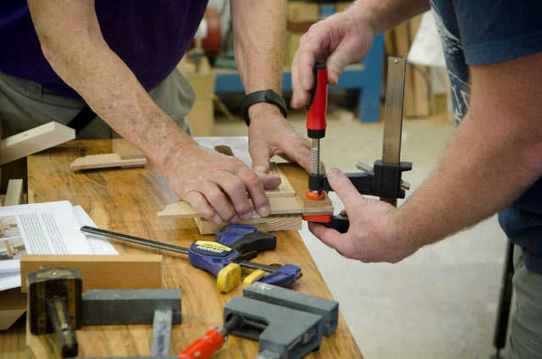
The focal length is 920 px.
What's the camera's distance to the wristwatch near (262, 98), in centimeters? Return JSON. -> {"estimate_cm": 147.5}
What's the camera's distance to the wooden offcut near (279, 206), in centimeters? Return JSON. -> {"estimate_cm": 123.0}
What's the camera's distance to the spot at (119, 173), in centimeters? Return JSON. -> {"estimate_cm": 141.7}
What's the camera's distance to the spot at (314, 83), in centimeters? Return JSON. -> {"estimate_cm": 117.6}
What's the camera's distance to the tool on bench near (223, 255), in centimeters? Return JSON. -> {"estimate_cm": 111.0}
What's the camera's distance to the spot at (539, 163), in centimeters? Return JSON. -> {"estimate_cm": 100.7}
